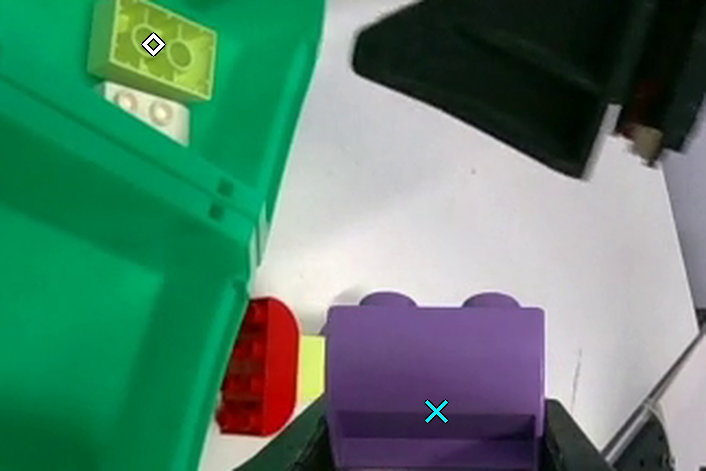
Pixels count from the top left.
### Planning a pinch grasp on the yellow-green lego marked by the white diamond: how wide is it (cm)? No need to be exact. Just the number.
5

